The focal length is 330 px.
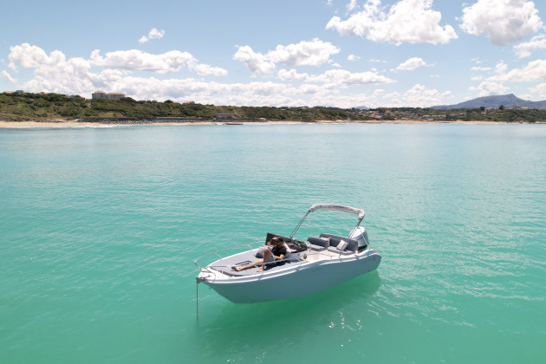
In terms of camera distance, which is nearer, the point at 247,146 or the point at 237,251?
the point at 237,251

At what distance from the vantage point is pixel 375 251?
12955 millimetres

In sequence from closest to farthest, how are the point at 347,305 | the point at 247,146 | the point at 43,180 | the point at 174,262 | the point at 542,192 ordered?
1. the point at 347,305
2. the point at 174,262
3. the point at 542,192
4. the point at 43,180
5. the point at 247,146

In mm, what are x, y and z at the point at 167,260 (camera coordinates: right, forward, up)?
(-4846, 14984, -3613)

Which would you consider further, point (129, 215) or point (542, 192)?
point (542, 192)

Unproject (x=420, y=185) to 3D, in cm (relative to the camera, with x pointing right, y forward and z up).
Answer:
(1398, 3073, -30)

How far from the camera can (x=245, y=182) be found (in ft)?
106

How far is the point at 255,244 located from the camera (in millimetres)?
16519

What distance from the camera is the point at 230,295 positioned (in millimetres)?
10216

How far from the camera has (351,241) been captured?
513 inches

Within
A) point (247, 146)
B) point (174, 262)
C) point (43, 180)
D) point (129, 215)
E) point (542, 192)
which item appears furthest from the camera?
point (247, 146)

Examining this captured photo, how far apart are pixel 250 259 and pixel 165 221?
1066 cm

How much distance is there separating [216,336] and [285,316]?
7.75 ft

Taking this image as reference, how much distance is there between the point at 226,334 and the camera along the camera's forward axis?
9.96 m

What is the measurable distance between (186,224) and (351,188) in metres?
15.5

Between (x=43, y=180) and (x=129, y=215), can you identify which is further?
(x=43, y=180)

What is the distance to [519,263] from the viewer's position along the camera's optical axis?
1443 centimetres

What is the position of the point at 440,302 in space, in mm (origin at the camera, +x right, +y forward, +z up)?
(5961, 11538, -4305)

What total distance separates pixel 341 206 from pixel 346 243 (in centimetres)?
210

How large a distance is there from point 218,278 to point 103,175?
104 ft

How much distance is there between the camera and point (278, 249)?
1158cm

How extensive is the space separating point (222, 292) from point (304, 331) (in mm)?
2823

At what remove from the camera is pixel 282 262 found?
37.1 feet
